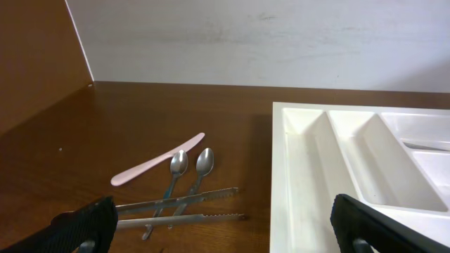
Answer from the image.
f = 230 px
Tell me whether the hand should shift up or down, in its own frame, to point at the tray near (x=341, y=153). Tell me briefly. It's down in the gripper's frame.
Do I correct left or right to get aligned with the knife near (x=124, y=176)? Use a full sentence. To bring the tool in line with the knife near (x=124, y=176), nudge it left.
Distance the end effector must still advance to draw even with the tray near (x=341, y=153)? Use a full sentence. In the gripper's forward direction, the gap from the tips to the tray near (x=341, y=153) measures 18.8 centimeters.
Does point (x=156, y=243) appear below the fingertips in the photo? Yes.
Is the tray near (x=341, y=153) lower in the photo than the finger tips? No.
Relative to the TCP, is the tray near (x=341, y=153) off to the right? Yes
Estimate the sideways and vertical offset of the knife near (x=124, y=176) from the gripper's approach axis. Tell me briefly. Move 15.5 centimeters left and 14.8 centimeters down.
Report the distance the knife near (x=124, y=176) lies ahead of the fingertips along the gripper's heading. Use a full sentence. Depth-wise, along the approach, the knife near (x=124, y=176) lies in front of the fingers by 20.7 centimeters.
